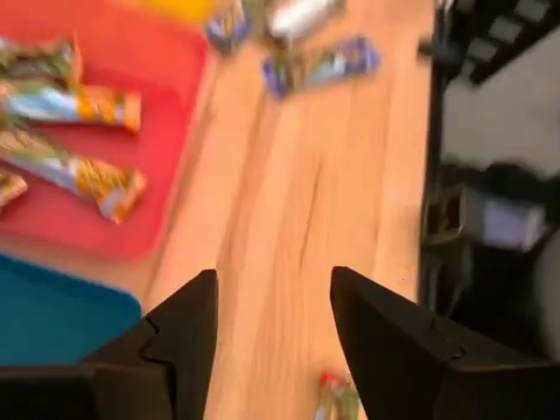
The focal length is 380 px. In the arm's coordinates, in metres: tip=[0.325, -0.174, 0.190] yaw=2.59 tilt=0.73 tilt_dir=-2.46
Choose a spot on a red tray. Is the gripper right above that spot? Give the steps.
Red tray: at (145, 54)
Where the gripper would land: (180, 319)
Offset right in the picture ≈ -0.045 m
Offset up in the picture ≈ 0.226 m
Picture right, in the arm's axes = (cos(yaw), sin(yaw)) = (cos(2.59), sin(2.59)) = (-0.852, 0.524)
Picture up, in the arm's axes = (-sin(yaw), cos(yaw)) = (-0.524, -0.852)
Move = offset right * picture right + offset up * picture up = -0.045 * (-0.852, 0.524) + 0.226 * (-0.524, -0.852) = (-0.080, -0.216) m
Target = tip + move = (0.325, -0.174) + (-0.080, -0.216) = (0.245, -0.390) m
Length of the move = sqrt((-0.080)^2 + (-0.216)^2) = 0.230 m
Lined up (within 0.02 m)? 0.230 >= 0.02, so no
